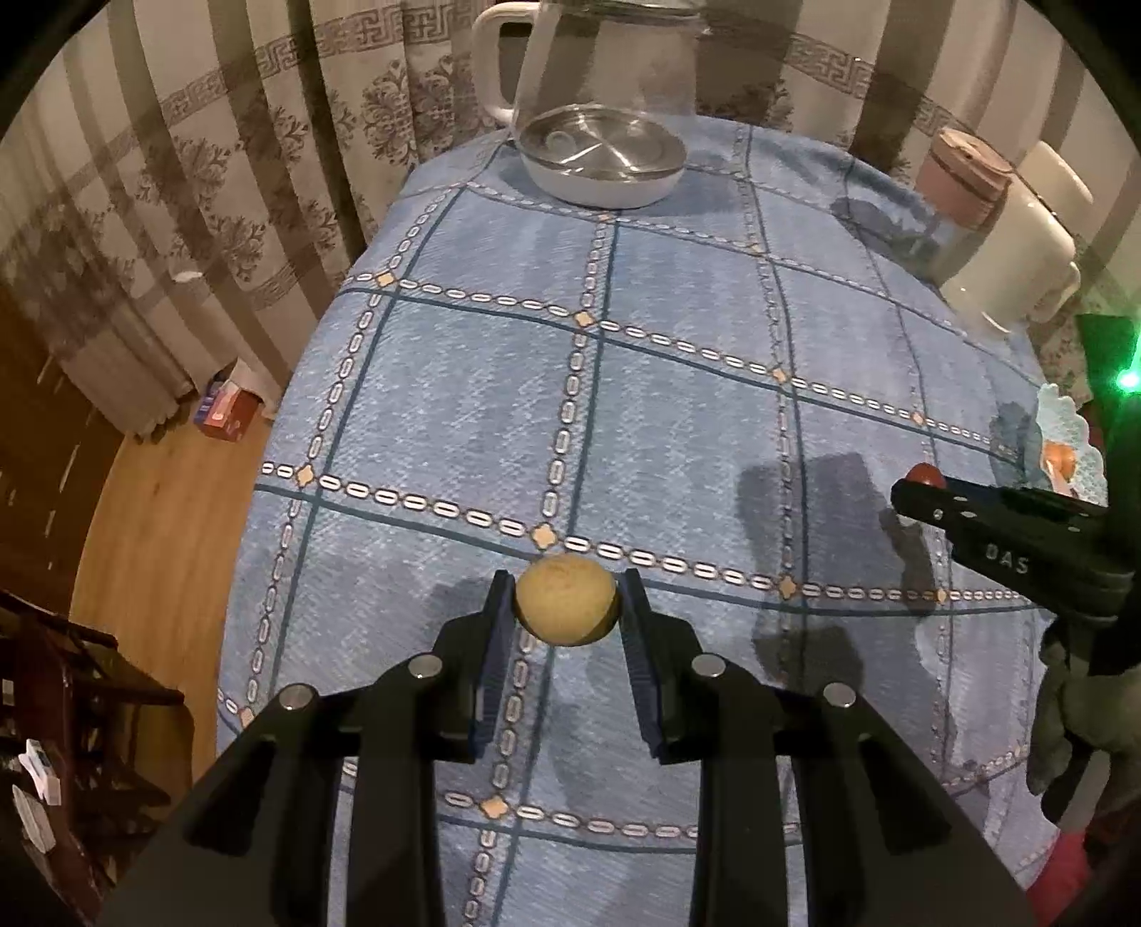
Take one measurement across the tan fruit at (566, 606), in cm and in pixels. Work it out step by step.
Real span ~ 2.7 cm
Opposite edges: (566, 552), (566, 647)
Span in the image = 647 - 552 = 95 px
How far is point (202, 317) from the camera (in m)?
0.695
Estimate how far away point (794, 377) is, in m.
0.251
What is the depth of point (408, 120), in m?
0.350
